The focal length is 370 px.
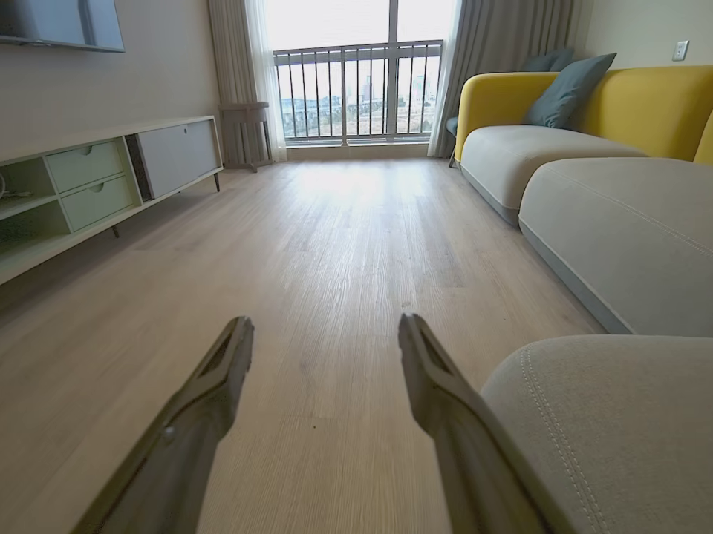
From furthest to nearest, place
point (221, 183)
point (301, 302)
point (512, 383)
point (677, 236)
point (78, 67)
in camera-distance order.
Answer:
point (221, 183)
point (78, 67)
point (301, 302)
point (677, 236)
point (512, 383)

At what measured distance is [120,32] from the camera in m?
1.968

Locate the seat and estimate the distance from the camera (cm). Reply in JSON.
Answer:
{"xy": [650, 431], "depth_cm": 31.9}

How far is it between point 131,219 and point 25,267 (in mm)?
1023

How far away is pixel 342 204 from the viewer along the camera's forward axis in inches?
86.97

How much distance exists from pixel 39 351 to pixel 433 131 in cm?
324.7

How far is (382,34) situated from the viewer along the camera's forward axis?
10.767 ft

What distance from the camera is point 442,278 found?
1.329m

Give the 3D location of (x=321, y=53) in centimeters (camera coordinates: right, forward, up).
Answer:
(-32.7, 335.7, 198.1)

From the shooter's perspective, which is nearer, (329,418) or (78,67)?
(329,418)

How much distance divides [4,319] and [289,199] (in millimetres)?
1568

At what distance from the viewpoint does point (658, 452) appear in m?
0.301

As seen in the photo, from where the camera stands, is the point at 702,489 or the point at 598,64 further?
the point at 598,64

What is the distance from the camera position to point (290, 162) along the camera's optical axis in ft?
11.546

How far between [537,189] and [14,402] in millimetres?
1711

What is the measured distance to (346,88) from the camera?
11.449 ft

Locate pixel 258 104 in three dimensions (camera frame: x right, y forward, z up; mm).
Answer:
(-840, 3058, 1389)

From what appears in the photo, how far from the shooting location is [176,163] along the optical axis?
6.454 feet
